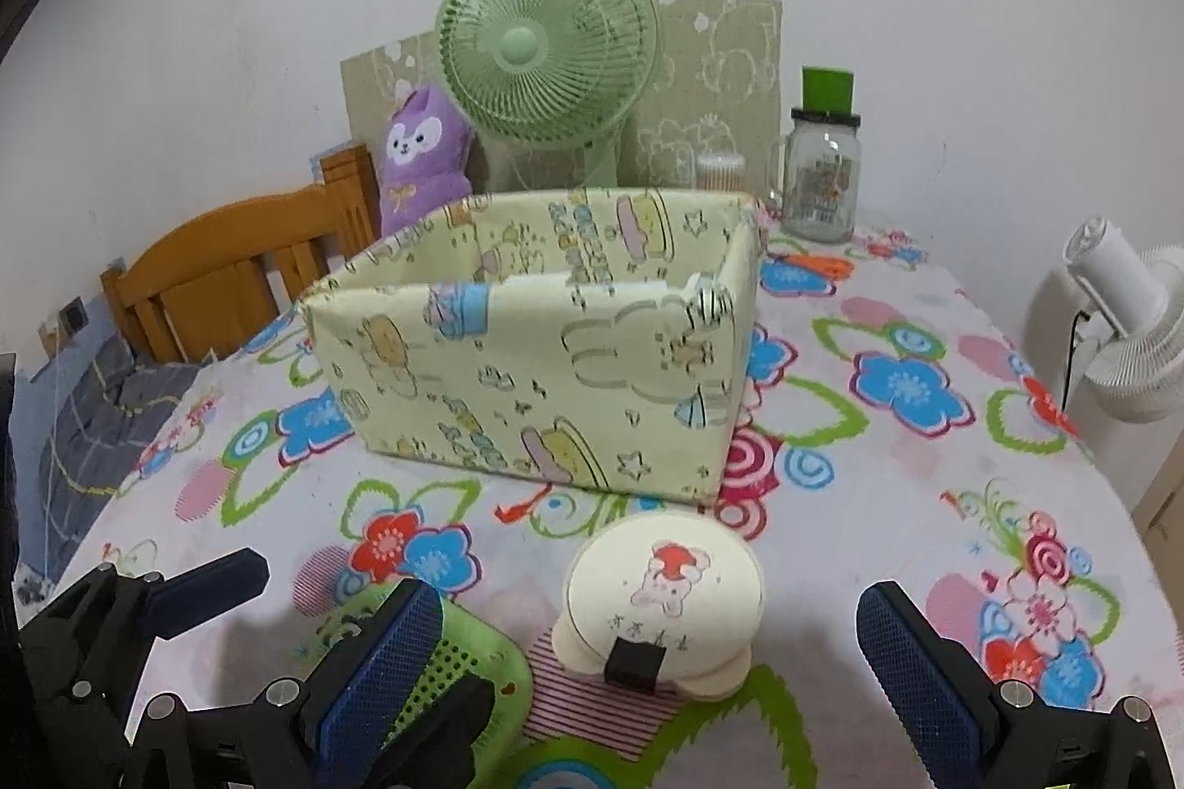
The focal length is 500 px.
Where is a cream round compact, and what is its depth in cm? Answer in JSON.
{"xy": [662, 601], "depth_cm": 17.0}
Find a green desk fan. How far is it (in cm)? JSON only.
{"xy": [545, 46], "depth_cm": 30.3}
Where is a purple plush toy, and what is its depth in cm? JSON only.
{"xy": [424, 160], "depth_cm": 48.2}
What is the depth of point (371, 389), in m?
0.21
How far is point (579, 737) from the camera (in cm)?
14.1
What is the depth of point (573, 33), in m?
0.30
